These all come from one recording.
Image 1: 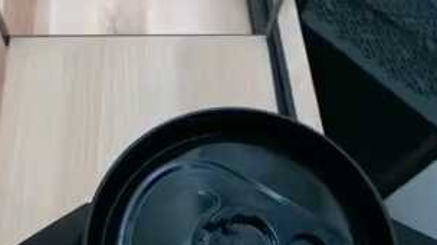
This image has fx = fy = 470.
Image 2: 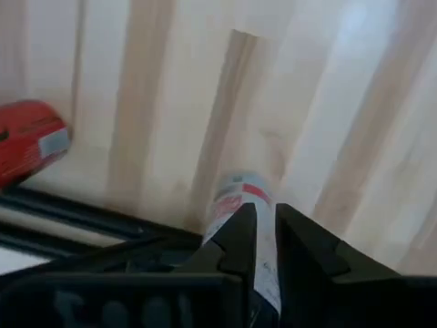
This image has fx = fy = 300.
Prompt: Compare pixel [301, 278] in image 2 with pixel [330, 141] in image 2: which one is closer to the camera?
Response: Pixel [301, 278] in image 2

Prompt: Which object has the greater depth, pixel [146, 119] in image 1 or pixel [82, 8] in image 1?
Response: Pixel [82, 8] in image 1

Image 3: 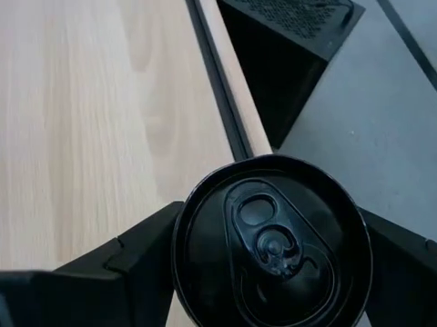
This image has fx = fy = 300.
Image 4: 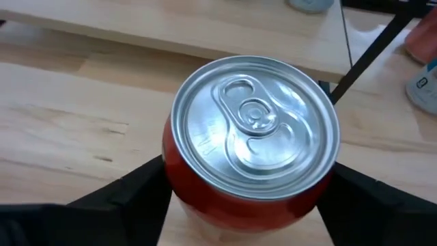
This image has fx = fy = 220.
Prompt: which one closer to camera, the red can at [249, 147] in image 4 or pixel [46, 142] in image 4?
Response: The red can at [249, 147] in image 4

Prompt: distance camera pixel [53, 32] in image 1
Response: 16.1 inches

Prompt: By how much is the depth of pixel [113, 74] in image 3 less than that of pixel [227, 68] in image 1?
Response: 2.5 inches

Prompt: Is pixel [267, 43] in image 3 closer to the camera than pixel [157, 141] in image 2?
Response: No

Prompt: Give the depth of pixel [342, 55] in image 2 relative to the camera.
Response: 9.7 inches

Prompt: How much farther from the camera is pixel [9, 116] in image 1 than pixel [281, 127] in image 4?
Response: 9.3 inches

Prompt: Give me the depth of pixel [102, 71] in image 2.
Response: 10.8 inches

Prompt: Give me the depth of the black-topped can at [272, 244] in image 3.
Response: 3.3 inches

